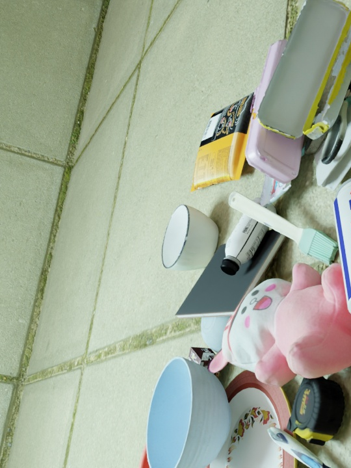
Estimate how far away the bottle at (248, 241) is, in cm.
81.5
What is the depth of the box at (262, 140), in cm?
80.4
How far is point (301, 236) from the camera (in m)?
0.754
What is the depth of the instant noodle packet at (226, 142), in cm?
105.1
